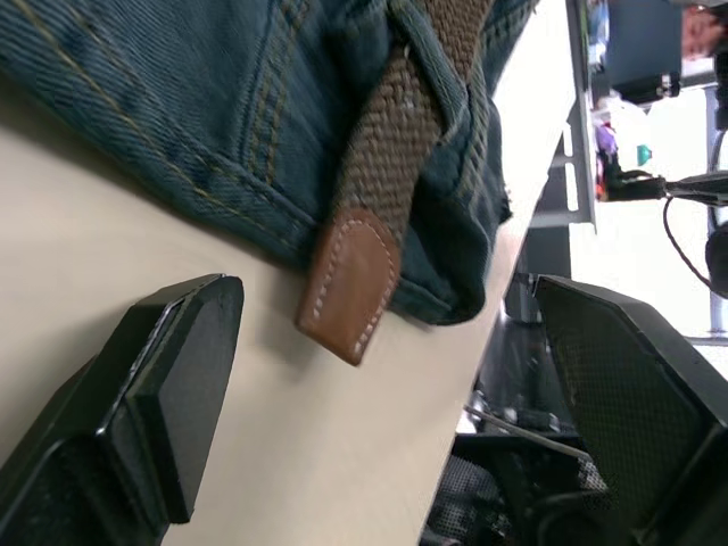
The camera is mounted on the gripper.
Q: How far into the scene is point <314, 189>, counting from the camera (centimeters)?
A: Roughly 11.9 cm from the viewpoint.
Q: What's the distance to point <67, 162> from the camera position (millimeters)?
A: 80 mm, roughly.
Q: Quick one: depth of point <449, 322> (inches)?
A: That's 8.1 in.
